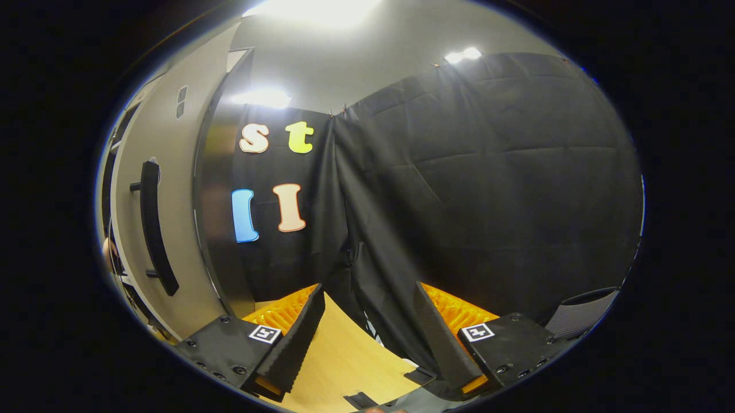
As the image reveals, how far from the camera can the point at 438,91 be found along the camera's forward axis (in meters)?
0.564

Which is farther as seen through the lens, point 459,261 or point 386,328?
point 386,328

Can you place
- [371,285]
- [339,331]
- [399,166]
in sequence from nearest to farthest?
[339,331] < [399,166] < [371,285]

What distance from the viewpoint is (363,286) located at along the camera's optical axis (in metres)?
0.906

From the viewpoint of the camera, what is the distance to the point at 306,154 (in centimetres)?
106.3

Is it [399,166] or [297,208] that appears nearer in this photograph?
[399,166]

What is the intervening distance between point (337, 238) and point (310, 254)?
0.209 metres

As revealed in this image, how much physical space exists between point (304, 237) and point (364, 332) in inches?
27.71

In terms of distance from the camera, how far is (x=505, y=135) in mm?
417

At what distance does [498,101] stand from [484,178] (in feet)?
1.105

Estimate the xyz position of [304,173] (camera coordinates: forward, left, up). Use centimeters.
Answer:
(103.9, 39.3, 25.7)

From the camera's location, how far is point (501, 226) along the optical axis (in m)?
0.454

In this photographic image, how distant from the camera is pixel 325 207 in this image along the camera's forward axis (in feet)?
3.537

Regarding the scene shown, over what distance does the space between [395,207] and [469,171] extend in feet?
1.162

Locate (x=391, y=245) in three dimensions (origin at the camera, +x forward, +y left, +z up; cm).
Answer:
(79.3, -9.8, -17.7)

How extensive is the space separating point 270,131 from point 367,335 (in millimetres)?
1237

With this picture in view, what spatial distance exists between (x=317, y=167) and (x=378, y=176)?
485 millimetres

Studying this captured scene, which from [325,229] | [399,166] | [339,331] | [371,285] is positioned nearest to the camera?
[339,331]

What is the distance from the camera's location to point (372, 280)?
88.8 centimetres

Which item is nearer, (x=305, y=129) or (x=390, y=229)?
(x=390, y=229)

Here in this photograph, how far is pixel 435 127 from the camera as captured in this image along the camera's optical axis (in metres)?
0.595

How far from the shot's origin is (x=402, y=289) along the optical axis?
2.383 feet

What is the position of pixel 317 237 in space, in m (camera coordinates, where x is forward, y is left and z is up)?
(1.048, 0.307, -0.179)
